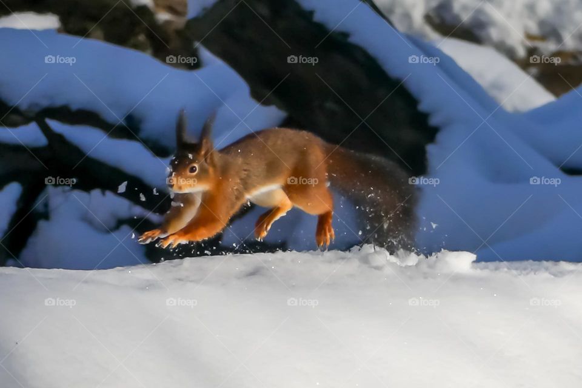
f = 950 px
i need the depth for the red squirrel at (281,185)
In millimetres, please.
1127 millimetres.
